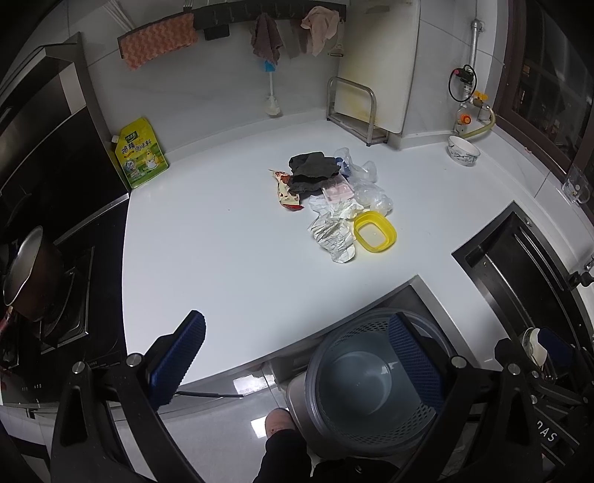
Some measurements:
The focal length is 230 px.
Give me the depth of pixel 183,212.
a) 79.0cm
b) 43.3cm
b) 43.3cm
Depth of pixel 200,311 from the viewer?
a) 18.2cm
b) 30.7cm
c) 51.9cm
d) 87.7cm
b) 30.7cm
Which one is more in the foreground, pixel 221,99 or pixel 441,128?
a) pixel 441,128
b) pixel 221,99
b) pixel 221,99
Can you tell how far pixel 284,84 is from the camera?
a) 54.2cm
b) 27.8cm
a) 54.2cm
